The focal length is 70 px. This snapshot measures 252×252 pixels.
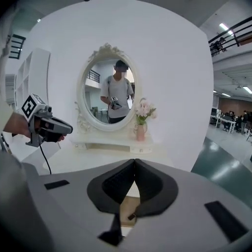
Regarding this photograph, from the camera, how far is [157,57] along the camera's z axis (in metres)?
0.400

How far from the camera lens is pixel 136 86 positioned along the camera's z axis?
0.490 m

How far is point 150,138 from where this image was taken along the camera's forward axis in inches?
22.32

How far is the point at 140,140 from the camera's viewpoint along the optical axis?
21.39 inches

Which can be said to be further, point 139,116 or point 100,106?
point 100,106

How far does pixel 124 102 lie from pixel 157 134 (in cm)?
37.6

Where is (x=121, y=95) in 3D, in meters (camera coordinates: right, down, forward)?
(-0.044, -0.239, 0.557)

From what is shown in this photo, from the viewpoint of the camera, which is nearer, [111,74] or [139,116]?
[139,116]

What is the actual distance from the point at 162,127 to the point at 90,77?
0.726 metres

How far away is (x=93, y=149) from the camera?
62.2cm

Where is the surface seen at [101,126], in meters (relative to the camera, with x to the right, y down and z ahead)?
(-0.213, 0.002, 0.631)

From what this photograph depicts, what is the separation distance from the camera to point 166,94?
1.582 feet

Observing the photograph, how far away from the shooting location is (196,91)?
436 millimetres

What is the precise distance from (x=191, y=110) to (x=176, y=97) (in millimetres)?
197

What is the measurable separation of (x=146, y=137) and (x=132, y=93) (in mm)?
363

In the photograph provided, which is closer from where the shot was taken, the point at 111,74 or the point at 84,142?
the point at 111,74

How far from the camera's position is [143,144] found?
517mm
